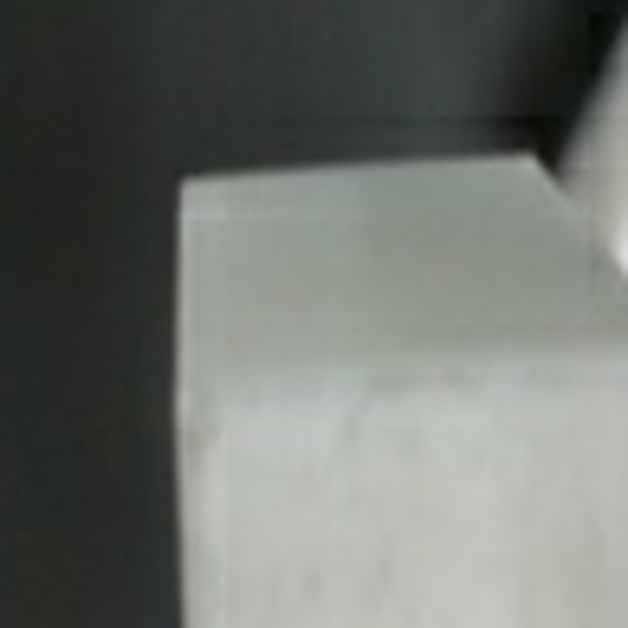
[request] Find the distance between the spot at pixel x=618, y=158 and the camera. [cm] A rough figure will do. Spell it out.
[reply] Fifteen centimetres
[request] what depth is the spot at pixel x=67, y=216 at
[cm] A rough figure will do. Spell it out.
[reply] Sixteen centimetres
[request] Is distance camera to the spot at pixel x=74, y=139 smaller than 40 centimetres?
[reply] Yes
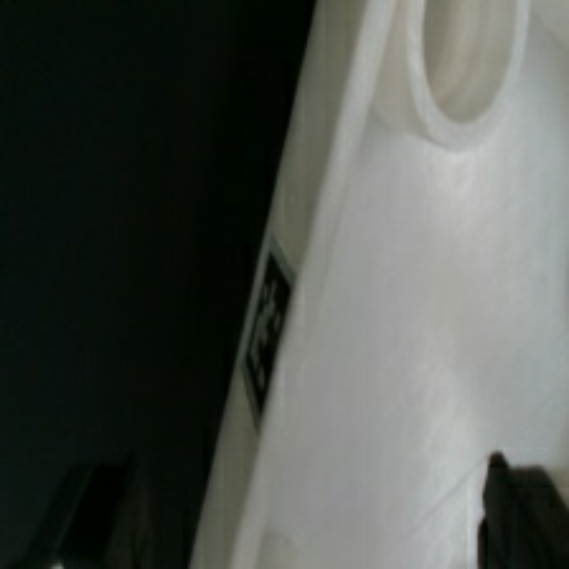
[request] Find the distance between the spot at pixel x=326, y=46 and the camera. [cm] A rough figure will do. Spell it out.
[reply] Ten centimetres
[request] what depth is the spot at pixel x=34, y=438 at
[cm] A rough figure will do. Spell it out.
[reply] Eleven centimetres
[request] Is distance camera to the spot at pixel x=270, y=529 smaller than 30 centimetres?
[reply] Yes
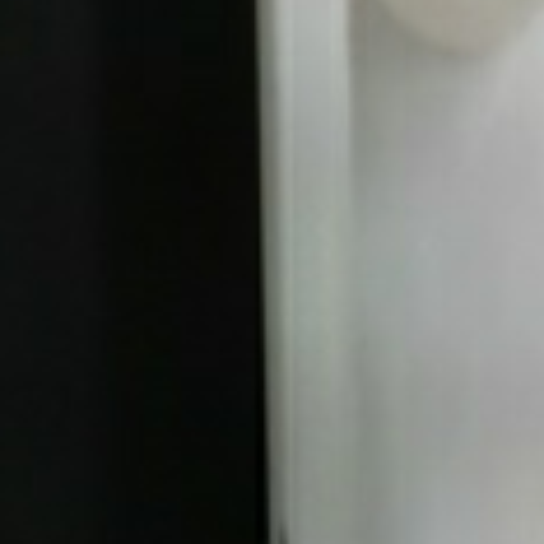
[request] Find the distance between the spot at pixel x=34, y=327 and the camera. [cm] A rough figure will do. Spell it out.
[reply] Ten centimetres
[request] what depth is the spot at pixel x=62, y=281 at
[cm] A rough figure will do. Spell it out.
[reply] Ten centimetres
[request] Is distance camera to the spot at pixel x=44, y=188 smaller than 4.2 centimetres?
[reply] No
